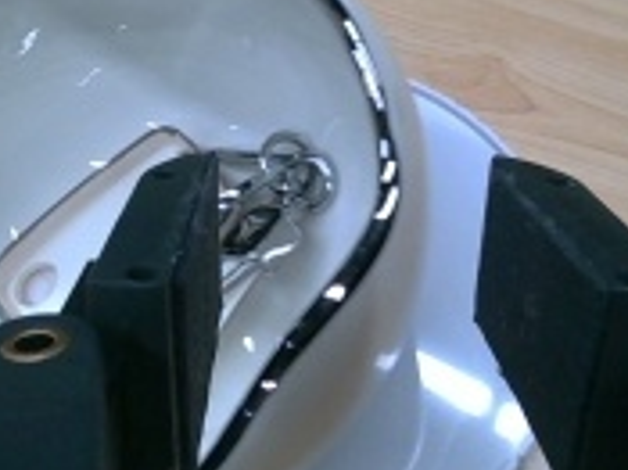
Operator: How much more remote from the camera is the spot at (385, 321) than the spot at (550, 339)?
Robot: 5.4cm
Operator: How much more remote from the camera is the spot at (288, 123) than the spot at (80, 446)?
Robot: 12.9cm
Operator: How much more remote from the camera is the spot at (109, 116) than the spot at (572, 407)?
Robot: 12.6cm
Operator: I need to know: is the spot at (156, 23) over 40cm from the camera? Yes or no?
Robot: no
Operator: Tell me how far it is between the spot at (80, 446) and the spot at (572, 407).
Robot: 5.0cm
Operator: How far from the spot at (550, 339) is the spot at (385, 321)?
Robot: 5.6cm
